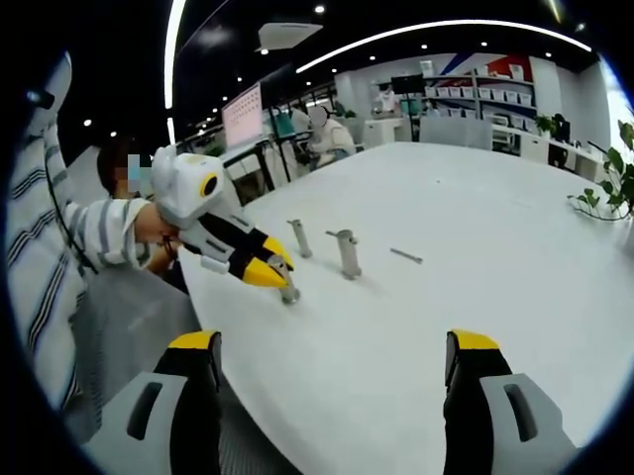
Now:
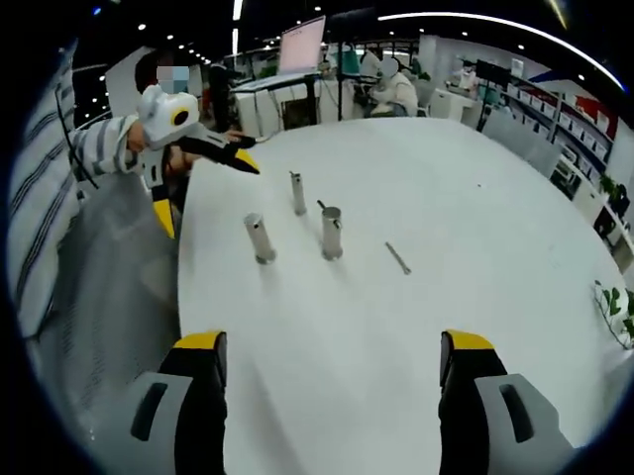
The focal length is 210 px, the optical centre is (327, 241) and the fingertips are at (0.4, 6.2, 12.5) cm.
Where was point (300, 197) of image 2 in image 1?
[304, 242]
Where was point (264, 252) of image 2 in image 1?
[288, 294]
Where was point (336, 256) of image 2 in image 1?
[357, 275]
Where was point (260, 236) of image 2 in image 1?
[285, 275]
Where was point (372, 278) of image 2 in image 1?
[395, 278]
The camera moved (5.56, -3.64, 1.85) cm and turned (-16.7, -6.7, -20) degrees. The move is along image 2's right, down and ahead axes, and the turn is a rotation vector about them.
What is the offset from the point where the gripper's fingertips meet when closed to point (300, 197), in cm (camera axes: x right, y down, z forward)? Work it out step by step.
Match in image 1: (304, 242)
Lens distortion: small
With the camera's turn undone = (304, 242) rotated by (16.7, 6.7, 20) degrees = (340, 176)
Shift in x = 340 - 300 = 40 px
Pixels from centre = 340 - 327 = 13 px
Depth = (focal length * move right - pixels from centre * move ahead) / shift = (210 * 5.56 - 13 * 1.85) / 40 = (1167.6 - 24.05) / 40 = 1143.55 / 40 = 28.6 cm
Right of the camera ~ -3.8 cm
Down from the camera ~ -6.2 cm
From the fingertips = (right, down, depth) - fingertips = (-3.8, -6.2, 28.6) - (0.4, 6.2, 12.5) = (-4.2, -12.4, 16.1) cm
Between the fingers? no
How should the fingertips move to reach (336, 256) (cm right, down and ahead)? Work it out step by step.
Match in image 1: (357, 275)
Lens distortion: small
With the camera's turn undone = (357, 275) rotated by (16.7, 6.7, 20) degrees = (379, 227)
Shift in x = 379 - 336 = 43 px
Pixels from centre = 379 - 327 = 52 px
Depth = (focal length * move right - pixels from centre * move ahead) / shift = (210 * 5.56 - 52 * 1.85) / 43 = (1167.6 - 96.2) / 43 = 1071.4 / 43 = 24.9 cm
Right of the camera = (x - centre x) * depth / focal length = (336 - 327) * 24.9 / 210 = 1.1 cm
Down from the camera = (y - centre y) * depth / focal length = (256 - 241) * 24.9 / 210 = 1.8 cm
From the fingertips = (right, down, depth) - fingertips = (1.1, 1.8, 24.9) - (0.4, 6.2, 12.5) = (0.7, -4.4, 12.4) cm
Between the fingers? no
